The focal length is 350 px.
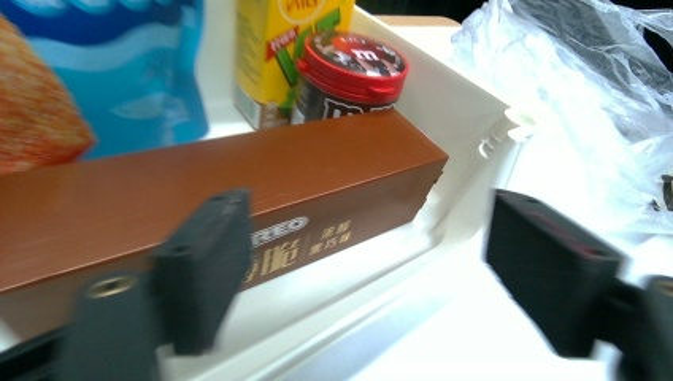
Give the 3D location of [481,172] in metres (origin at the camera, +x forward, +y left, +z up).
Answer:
(0.182, -0.076, 0.010)

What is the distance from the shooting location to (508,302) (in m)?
0.190

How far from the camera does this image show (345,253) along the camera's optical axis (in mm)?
191

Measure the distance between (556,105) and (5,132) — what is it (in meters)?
0.256

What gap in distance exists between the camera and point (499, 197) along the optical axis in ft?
0.308

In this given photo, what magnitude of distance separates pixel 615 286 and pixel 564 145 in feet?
0.481

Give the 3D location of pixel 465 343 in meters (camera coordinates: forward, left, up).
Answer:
(0.167, -0.062, -0.074)

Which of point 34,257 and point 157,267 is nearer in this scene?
point 157,267

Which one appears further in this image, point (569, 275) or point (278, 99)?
point (278, 99)

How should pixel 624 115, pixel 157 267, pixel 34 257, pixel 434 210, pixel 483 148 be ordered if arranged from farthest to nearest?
1. pixel 624 115
2. pixel 434 210
3. pixel 483 148
4. pixel 34 257
5. pixel 157 267

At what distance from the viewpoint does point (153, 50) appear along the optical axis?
0.154m

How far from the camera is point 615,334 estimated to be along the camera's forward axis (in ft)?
0.220

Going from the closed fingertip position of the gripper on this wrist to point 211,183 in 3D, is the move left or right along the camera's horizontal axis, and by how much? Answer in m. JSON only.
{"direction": "left", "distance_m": 0.053}

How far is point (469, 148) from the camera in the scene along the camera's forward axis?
0.681 feet

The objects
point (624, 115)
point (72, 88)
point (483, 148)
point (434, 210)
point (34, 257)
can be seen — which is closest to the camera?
point (34, 257)

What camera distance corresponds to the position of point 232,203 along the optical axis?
8.3 cm

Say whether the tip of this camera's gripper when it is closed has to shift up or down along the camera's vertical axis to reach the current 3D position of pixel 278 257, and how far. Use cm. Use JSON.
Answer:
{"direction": "down", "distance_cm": 2.3}

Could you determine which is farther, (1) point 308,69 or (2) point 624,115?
(2) point 624,115

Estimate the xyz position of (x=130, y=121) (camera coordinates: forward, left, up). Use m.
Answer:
(0.162, 0.097, 0.033)

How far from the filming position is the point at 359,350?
6.01 inches

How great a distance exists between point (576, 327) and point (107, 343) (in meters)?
0.086

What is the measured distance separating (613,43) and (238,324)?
46.8cm

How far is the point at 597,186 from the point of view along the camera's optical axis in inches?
7.18

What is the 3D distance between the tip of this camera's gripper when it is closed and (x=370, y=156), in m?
0.057

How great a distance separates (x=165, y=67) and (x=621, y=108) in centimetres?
45.4

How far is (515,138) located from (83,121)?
0.191 meters

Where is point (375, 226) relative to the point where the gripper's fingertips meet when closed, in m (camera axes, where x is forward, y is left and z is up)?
(0.076, -0.011, -0.012)
